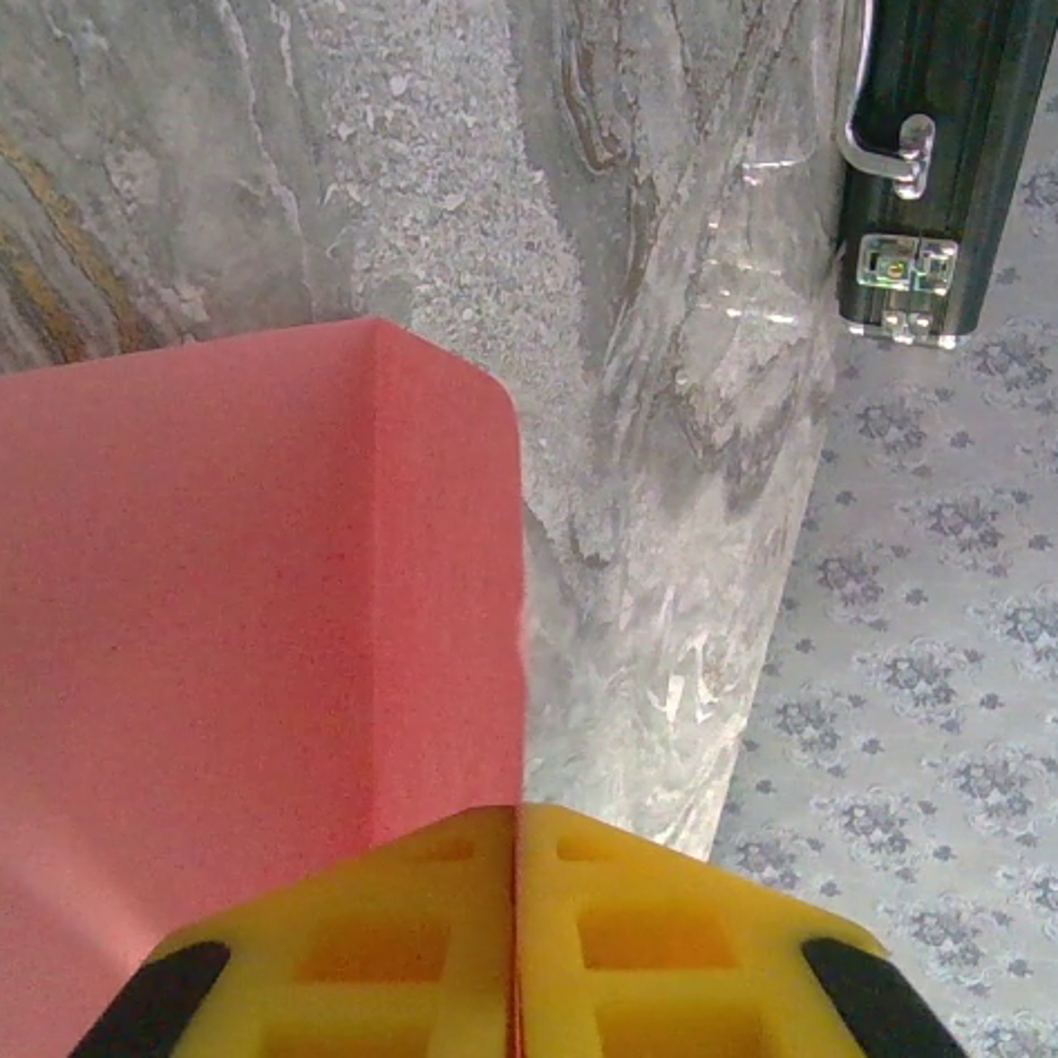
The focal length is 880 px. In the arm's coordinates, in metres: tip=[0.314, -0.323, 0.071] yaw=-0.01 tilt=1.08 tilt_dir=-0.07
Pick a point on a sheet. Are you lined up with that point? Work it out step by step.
Sheet: at (108, 656)
Where the gripper would land if it went straight down: (189, 711)
Offset right in the picture ≈ -0.008 m
Offset up in the picture ≈ 0.014 m
Picture right, in the arm's axes = (cos(yaw), sin(yaw)) = (cos(-0.01), sin(-0.01)) = (1.000, -0.010)
Picture up, in the arm's axes = (-sin(yaw), cos(yaw)) = (0.010, 1.000)
Move = offset right × picture right + offset up × picture up = -0.008 × (1.000, -0.010) + 0.014 × (0.010, 1.000) = (-0.008, 0.014) m
Goal = tip + move = (0.314, -0.323) + (-0.008, 0.014) = (0.306, -0.309) m
Length of the move = √((-0.008)² + 0.014²) = 0.016 m
Lined up (within 0.02 m)? 0.016 < 0.02, so yes
